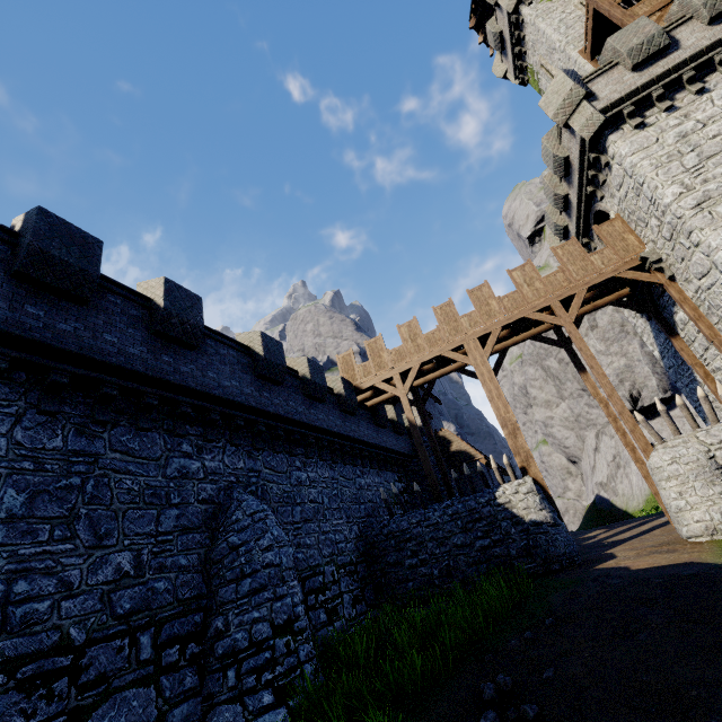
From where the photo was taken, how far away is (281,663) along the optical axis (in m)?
7.89

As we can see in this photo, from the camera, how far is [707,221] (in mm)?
11648

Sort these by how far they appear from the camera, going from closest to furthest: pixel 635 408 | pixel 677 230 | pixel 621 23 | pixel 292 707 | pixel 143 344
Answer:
pixel 292 707 → pixel 143 344 → pixel 677 230 → pixel 621 23 → pixel 635 408

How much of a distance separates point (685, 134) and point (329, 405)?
17110 millimetres

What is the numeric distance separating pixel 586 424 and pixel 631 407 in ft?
26.6

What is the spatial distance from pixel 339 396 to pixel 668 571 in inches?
520

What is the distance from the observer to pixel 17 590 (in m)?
5.82

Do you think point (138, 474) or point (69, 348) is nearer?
point (69, 348)

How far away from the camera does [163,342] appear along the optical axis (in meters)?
9.98

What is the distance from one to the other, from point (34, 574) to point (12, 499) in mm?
1327

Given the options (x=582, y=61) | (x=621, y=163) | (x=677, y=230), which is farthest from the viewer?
(x=582, y=61)

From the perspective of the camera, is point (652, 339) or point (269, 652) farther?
point (652, 339)

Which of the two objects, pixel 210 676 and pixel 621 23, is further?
pixel 621 23

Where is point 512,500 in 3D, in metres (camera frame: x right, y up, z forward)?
(5.77, -5.29, 13.72)

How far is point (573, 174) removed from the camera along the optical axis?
17.2 meters

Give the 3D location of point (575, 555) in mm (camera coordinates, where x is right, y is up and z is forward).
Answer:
(7427, -6726, 12477)

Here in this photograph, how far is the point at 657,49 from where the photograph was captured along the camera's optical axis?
13.5 metres

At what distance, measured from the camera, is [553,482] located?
2256 inches

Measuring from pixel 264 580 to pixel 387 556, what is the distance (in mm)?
7758

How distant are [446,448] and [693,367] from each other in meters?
15.4

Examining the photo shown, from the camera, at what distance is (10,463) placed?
6.43m

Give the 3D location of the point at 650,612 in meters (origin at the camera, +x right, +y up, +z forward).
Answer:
(5.75, -4.98, 7.17)

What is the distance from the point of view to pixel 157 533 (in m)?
8.15
